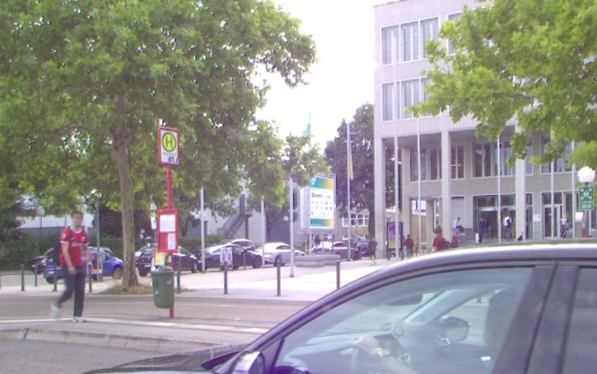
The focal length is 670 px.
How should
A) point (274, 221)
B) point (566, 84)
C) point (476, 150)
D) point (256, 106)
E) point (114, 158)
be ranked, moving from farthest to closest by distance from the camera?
point (274, 221) > point (476, 150) > point (114, 158) > point (256, 106) > point (566, 84)

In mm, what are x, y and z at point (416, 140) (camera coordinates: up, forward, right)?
(3481, 53989, 9366)

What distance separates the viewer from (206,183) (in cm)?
1720

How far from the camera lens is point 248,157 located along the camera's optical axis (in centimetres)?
1884

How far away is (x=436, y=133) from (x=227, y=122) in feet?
114

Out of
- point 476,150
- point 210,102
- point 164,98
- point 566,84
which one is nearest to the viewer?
point 566,84

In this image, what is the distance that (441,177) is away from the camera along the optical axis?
61.8 metres

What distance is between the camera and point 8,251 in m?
41.9

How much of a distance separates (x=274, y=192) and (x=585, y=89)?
12429 millimetres

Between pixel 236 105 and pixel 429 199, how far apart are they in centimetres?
4604

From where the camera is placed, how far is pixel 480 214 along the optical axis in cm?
5459

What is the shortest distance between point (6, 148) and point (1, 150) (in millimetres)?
237

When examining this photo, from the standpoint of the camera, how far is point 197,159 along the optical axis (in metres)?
16.3

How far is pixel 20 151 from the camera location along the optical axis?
19.9 meters

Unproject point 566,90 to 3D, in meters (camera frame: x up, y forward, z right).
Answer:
(1.28, 9.54, 3.76)

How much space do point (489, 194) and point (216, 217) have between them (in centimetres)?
2448

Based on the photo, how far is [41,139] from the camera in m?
20.8

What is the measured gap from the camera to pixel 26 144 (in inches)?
778

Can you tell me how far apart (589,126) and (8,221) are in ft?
123

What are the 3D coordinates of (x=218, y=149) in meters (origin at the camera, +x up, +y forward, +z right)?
(0.89, 17.38, -2.03)

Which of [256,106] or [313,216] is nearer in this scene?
[256,106]

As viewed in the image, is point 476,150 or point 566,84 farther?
point 476,150

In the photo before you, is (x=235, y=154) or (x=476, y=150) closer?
(x=235, y=154)
